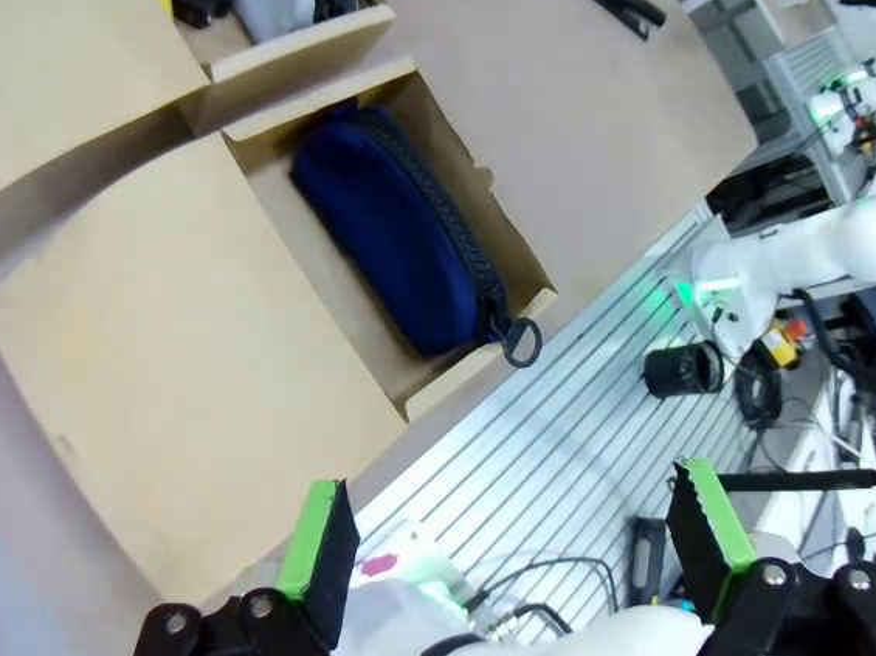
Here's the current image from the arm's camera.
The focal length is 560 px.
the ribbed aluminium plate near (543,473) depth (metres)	0.729
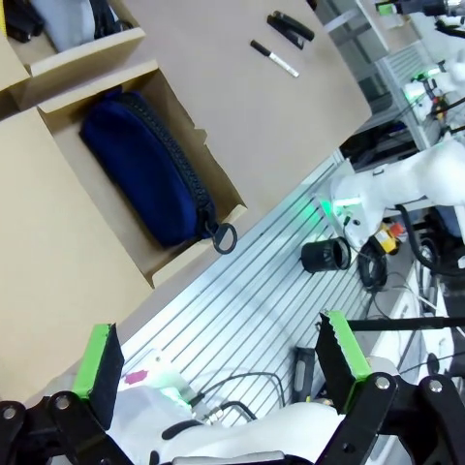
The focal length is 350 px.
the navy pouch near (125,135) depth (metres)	0.423
